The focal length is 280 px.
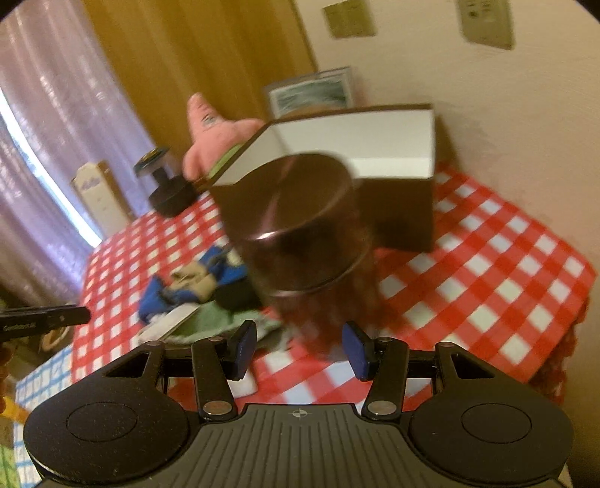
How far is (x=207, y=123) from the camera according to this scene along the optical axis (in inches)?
23.78

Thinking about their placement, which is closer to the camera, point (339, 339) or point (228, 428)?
point (228, 428)

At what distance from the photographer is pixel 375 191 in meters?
0.306

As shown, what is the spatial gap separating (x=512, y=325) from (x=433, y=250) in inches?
5.87

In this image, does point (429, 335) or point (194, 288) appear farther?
point (194, 288)

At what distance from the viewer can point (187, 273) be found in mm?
410

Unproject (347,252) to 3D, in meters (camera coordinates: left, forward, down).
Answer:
(-0.034, 0.190, -0.005)

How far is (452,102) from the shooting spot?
0.364m

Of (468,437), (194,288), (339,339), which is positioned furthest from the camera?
(194,288)

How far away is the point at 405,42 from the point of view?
0.360 m

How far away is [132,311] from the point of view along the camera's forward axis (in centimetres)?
46.7

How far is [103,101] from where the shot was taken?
1.041 m

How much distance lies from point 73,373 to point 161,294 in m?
0.307

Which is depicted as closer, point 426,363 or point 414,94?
point 426,363

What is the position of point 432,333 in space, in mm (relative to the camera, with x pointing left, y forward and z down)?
(-149, 277, 81)

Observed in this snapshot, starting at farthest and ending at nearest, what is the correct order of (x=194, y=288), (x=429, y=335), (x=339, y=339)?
(x=194, y=288) > (x=429, y=335) > (x=339, y=339)

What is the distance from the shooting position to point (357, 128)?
49.3 centimetres

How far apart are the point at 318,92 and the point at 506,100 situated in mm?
434

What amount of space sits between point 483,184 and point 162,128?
74.9cm

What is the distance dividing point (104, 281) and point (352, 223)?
0.645 metres

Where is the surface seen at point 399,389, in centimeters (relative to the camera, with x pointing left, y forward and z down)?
(-2.6, 6.3, 3.3)

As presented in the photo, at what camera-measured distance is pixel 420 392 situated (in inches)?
9.43

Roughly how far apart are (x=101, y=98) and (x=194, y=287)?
1.410m
